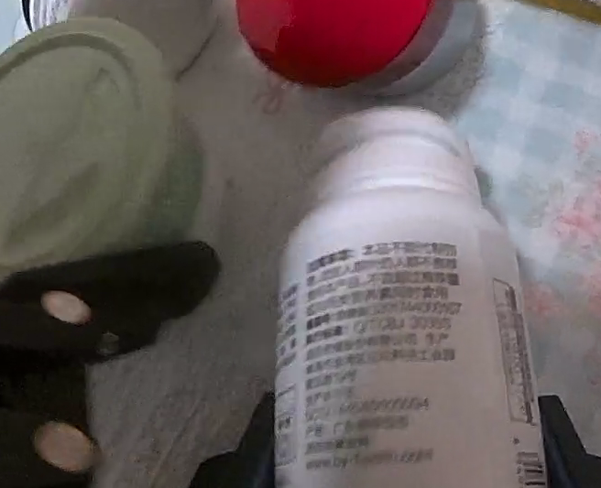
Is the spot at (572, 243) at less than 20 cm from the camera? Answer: yes
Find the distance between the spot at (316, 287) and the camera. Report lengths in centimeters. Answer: Estimated at 10.5 cm.
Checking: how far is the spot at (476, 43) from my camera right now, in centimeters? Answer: Looks like 14.8 cm.
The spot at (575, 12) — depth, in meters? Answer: Around 0.138 m.
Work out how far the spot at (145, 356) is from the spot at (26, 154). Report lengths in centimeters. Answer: approx 6.1 cm
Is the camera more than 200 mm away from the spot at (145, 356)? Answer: no
